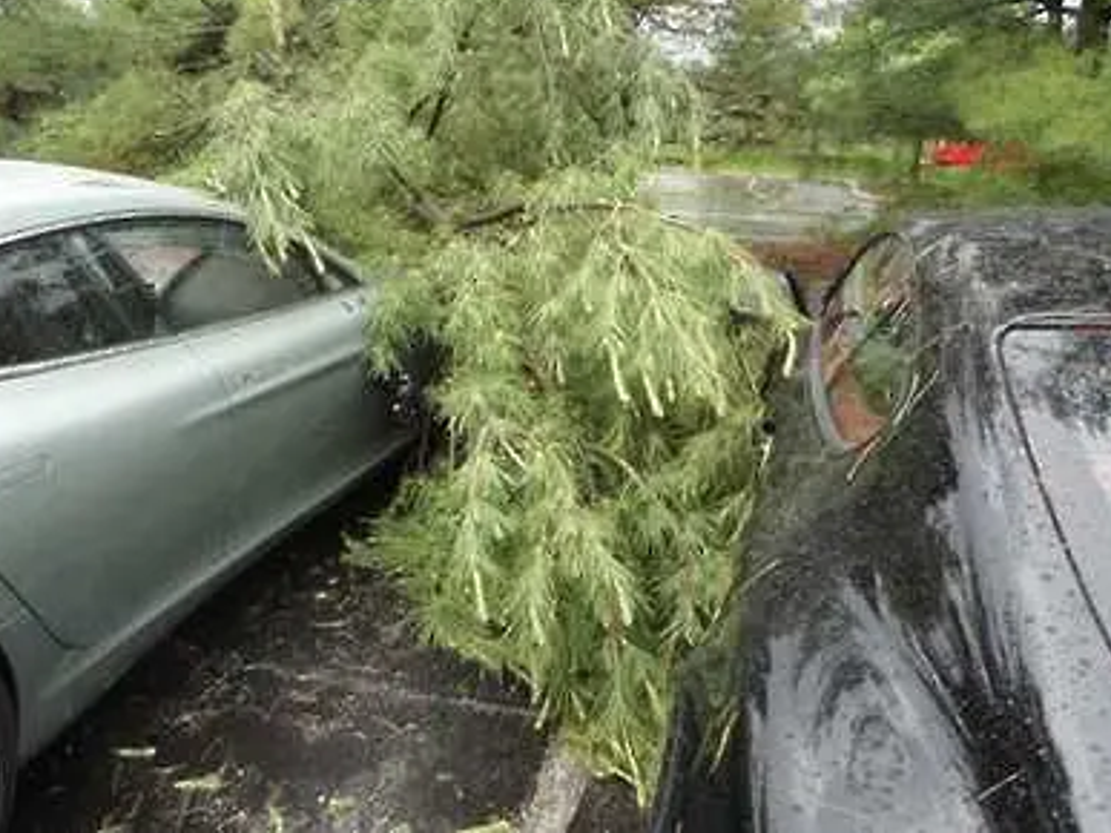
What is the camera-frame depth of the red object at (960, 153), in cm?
558.6
